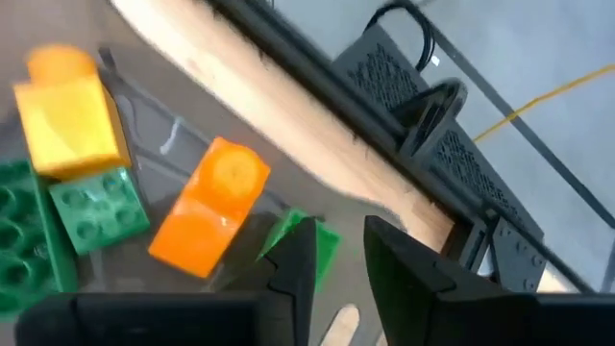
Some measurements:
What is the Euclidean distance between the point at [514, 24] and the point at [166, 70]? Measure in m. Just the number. 2.10
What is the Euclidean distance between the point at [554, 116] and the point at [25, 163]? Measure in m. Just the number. 2.23
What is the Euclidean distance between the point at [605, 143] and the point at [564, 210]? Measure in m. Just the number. 0.61
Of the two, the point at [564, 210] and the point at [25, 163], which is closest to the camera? point at [25, 163]
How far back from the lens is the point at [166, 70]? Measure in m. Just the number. 0.18
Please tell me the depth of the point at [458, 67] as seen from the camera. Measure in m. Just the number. 1.51
